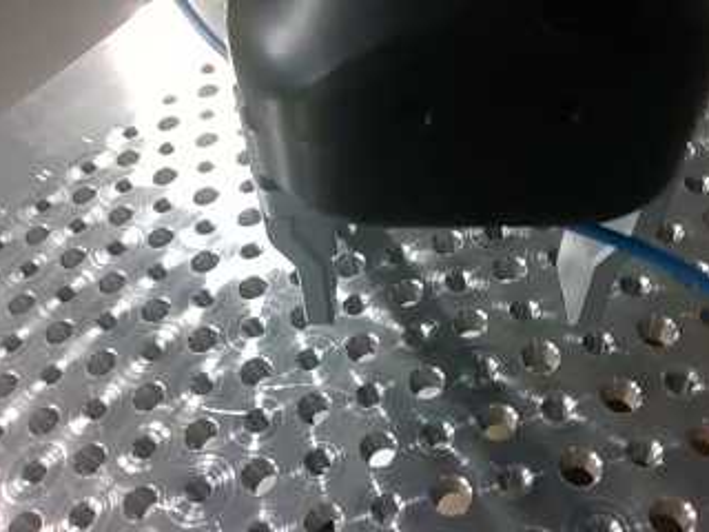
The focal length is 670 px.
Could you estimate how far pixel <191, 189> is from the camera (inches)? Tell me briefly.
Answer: It's about 8.9 inches away.
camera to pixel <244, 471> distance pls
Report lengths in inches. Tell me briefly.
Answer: Somewhere near 6.3 inches.
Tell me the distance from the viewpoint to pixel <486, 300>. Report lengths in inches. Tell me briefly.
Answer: 6.8 inches or so.
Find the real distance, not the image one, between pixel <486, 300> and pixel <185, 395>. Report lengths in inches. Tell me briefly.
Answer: approx 3.2 inches
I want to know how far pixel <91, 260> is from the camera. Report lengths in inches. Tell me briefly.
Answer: I'd estimate 8.5 inches.
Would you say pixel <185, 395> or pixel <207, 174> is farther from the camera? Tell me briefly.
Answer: Pixel <207, 174> is further.
